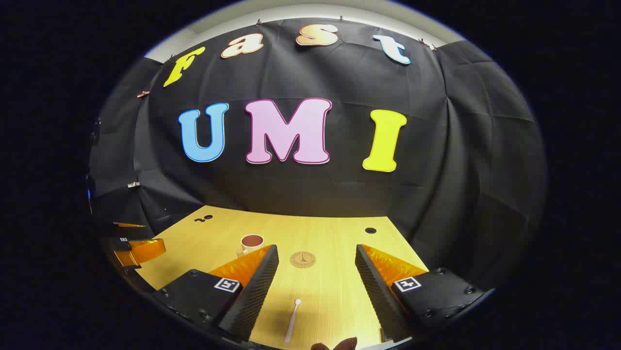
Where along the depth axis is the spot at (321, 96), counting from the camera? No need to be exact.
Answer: Relative to the camera, the spot at (321, 96) sits at a depth of 54cm.
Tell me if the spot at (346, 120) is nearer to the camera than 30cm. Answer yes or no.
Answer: No.
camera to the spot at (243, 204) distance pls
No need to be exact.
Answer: The z-distance from the camera to the spot at (243, 204) is 75cm.
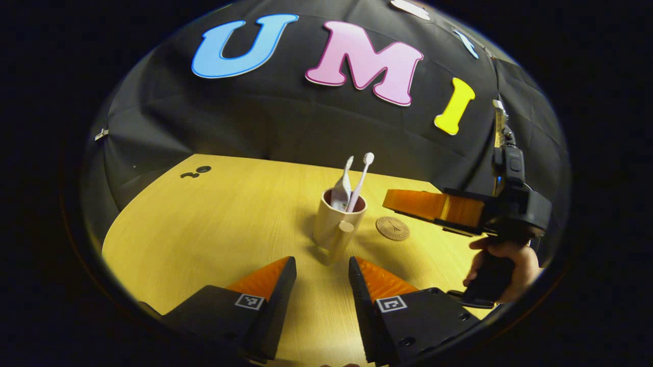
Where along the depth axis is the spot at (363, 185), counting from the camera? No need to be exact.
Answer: Relative to the camera, the spot at (363, 185) sits at a depth of 52cm.
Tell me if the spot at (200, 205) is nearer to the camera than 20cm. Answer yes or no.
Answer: No.
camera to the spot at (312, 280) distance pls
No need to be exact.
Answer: The z-distance from the camera to the spot at (312, 280) is 20cm.
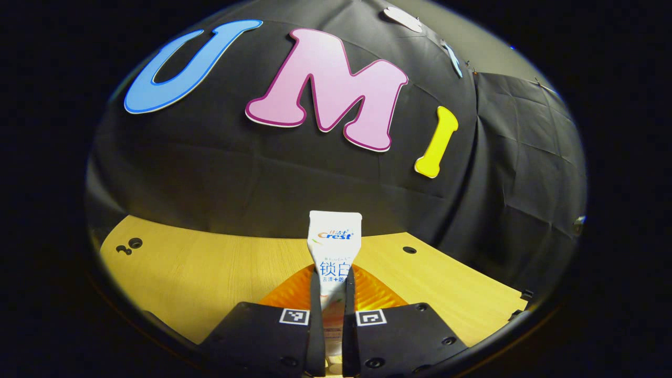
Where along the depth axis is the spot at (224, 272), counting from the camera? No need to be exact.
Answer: Relative to the camera, the spot at (224, 272) sits at a depth of 24cm.
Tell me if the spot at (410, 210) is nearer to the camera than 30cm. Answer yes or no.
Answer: No.
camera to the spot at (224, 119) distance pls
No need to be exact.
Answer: The z-distance from the camera to the spot at (224, 119) is 24cm.
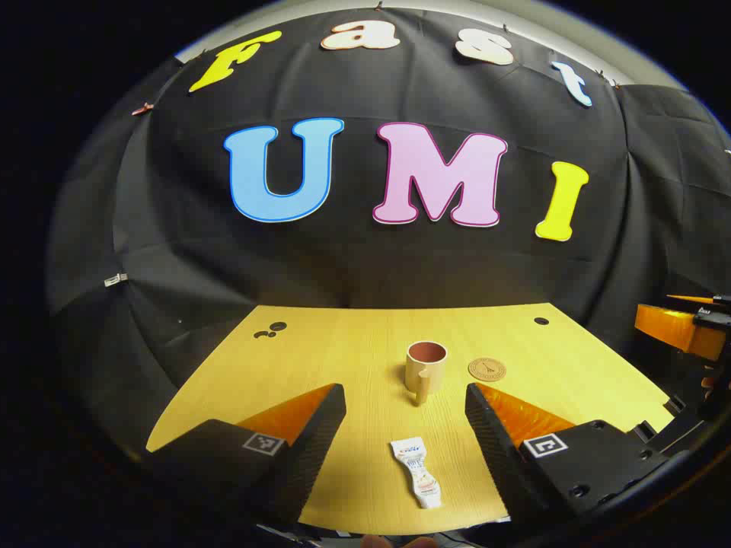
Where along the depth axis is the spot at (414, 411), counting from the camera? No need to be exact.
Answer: Relative to the camera, the spot at (414, 411) sits at a depth of 38cm.
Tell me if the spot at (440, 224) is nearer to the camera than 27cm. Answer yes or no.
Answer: No.
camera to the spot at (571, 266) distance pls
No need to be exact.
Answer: The z-distance from the camera to the spot at (571, 266) is 66cm.
